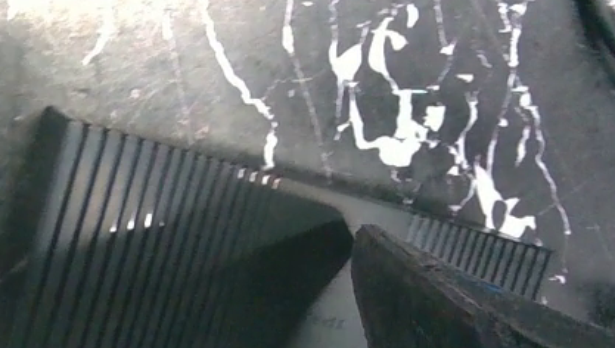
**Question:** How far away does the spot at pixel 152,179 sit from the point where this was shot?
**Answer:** approximately 5.2 inches

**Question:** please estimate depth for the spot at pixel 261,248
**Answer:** approximately 5.8 inches

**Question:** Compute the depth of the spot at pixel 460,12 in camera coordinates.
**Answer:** approximately 7.8 inches

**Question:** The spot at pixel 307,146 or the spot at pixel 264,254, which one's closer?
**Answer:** the spot at pixel 264,254

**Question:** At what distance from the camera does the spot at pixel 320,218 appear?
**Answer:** approximately 6.1 inches

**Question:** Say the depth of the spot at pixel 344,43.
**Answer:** approximately 7.1 inches

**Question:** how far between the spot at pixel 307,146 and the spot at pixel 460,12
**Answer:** approximately 2.4 inches

